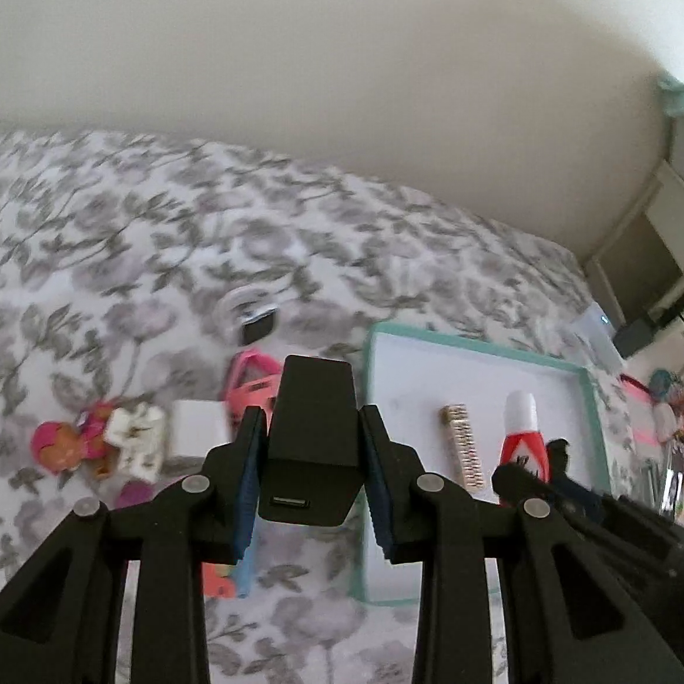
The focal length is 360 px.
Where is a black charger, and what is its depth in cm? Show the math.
Position in the image: (309, 449)
Opposite edges: (267, 439), (362, 443)
Span in pixels = sqrt((362 - 267)**2 + (443 - 439)**2) = 95 px
Physical span ~ 2.7 cm
Depth = focal length * physical span / span in pixels = 360 * 2.7 / 95 = 10.2 cm
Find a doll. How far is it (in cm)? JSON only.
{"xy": [66, 441], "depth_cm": 19.5}
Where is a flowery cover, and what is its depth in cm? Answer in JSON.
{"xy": [74, 250], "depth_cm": 32.0}
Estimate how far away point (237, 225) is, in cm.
37.8
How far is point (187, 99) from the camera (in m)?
0.45
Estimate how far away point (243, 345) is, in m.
0.30
